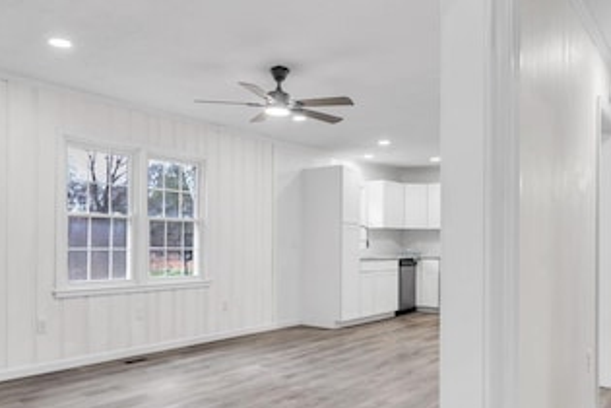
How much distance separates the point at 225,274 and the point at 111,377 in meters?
2.27

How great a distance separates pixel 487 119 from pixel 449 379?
85 cm

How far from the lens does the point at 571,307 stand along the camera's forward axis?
9.40ft

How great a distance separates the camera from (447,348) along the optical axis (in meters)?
1.79

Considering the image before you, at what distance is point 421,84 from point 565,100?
226 cm

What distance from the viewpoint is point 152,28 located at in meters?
3.59

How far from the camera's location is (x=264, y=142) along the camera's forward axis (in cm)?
712

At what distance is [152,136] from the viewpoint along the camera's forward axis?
18.5ft

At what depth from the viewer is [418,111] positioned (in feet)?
19.6

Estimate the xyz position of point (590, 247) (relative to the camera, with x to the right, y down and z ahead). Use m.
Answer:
(1.70, 0.28, 3.34)

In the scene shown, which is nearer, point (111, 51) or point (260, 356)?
point (111, 51)

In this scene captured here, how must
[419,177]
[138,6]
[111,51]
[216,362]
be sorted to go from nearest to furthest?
[138,6] → [111,51] → [216,362] → [419,177]

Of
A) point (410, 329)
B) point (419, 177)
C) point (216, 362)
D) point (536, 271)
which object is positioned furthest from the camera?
point (419, 177)

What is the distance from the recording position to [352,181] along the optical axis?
7707mm

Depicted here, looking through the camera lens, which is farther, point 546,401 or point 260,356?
point 260,356

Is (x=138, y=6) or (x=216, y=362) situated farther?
(x=216, y=362)

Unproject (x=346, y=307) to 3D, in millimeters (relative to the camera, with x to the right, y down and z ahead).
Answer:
(541, 1458, 7349)

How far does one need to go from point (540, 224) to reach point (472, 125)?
2.56 ft

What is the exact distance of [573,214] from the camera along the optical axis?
2.95 meters

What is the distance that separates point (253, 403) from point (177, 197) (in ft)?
9.68

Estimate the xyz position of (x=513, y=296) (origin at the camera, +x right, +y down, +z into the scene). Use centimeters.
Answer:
(67, 31, 178)

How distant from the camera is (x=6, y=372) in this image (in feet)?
13.8

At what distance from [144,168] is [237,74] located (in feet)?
5.39
